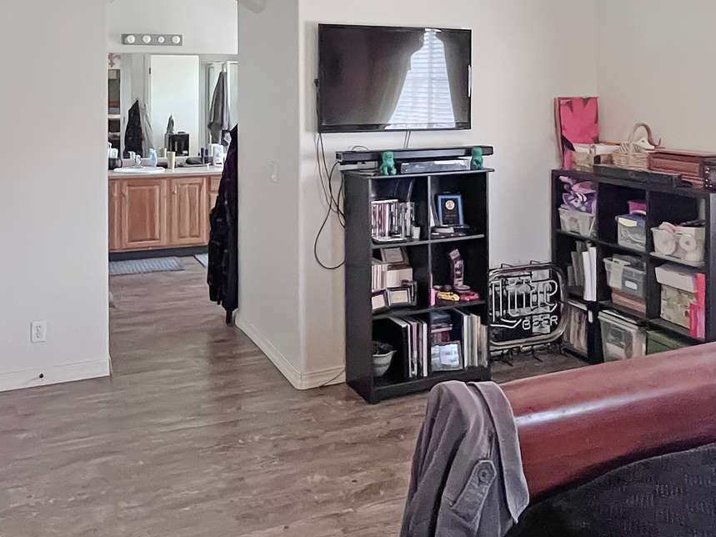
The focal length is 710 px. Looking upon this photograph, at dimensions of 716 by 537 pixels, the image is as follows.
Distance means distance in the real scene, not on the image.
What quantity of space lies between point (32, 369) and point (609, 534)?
130 inches

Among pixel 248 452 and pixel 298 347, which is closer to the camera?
pixel 248 452

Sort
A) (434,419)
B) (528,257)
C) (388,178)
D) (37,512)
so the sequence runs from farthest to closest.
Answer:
(528,257)
(388,178)
(37,512)
(434,419)

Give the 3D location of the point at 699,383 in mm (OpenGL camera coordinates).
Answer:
(845, -262, -1918)

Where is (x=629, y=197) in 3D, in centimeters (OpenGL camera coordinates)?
(156, 45, -422)

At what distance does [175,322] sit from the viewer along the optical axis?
5035mm

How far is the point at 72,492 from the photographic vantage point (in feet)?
9.72

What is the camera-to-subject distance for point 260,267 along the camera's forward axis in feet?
14.8

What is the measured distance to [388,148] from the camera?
398 centimetres

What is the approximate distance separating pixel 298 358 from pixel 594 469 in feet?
7.86

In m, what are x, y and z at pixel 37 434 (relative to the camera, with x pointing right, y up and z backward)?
(-1.51, -0.74, -3.42)

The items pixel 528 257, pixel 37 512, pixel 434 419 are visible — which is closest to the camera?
pixel 434 419

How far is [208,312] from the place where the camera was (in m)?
5.26

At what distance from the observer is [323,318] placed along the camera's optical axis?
3.99 m

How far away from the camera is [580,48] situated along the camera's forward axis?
14.6ft

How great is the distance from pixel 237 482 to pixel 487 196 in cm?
199

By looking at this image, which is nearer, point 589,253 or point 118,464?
point 118,464

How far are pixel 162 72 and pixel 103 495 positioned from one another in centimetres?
492

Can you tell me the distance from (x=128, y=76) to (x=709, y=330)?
5508mm

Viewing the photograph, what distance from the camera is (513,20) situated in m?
4.20

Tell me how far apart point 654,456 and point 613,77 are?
3.17 metres

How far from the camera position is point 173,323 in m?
5.02
